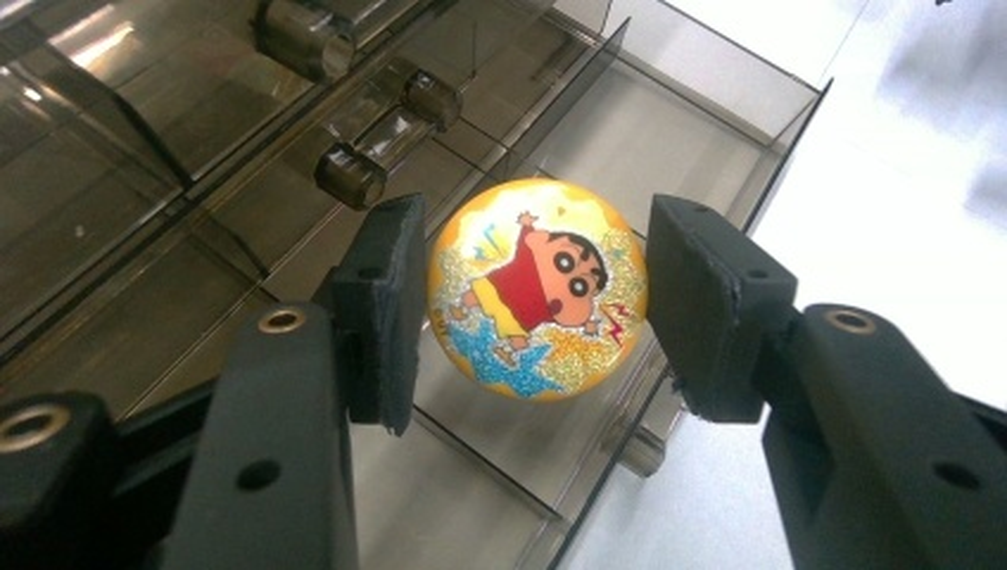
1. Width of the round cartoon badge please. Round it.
Something like 4 centimeters.
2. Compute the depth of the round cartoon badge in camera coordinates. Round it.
About 9 centimeters.
